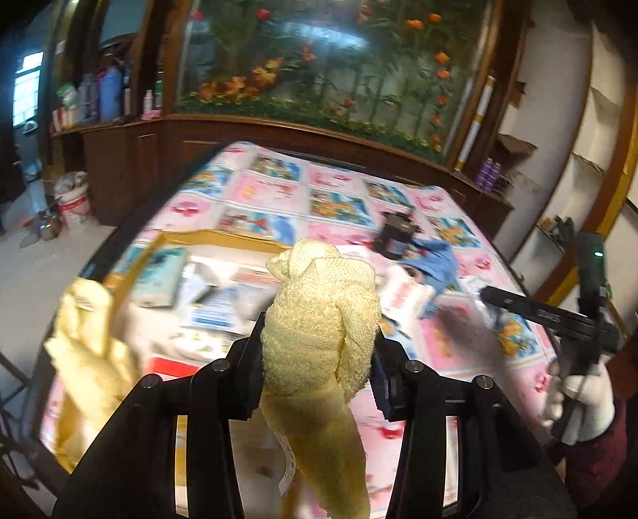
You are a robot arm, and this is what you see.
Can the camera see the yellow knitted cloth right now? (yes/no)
Yes.
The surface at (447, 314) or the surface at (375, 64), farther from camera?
The surface at (375, 64).
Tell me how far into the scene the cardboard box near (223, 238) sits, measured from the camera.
27.9cm.
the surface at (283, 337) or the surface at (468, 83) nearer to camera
The surface at (283, 337).
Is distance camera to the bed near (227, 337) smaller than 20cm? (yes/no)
The camera can't see the bed from here.
